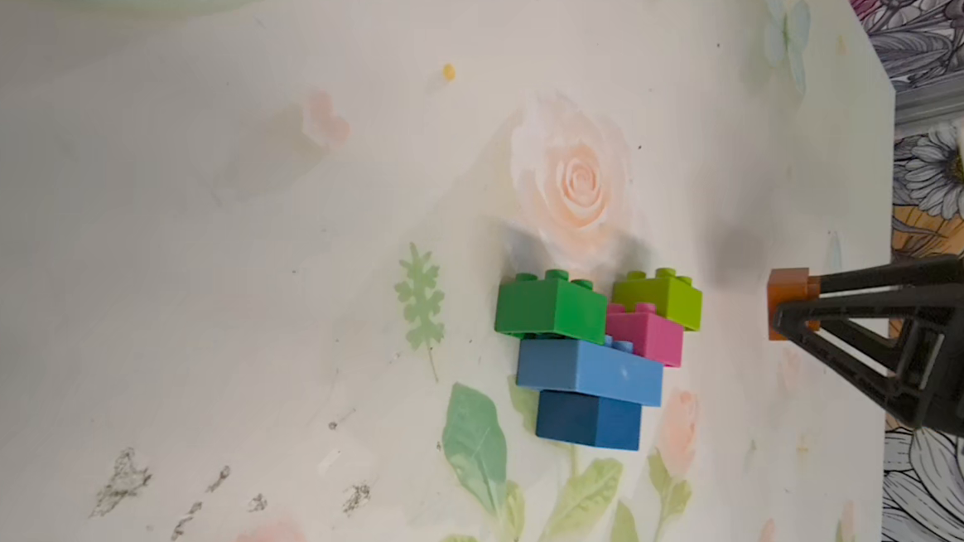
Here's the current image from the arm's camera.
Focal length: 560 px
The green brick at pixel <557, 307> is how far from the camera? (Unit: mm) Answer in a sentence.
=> The distance between the lens and the green brick at pixel <557, 307> is 214 millimetres.
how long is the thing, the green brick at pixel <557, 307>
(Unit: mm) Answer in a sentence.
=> The longest side of the green brick at pixel <557, 307> is approximately 44 millimetres.
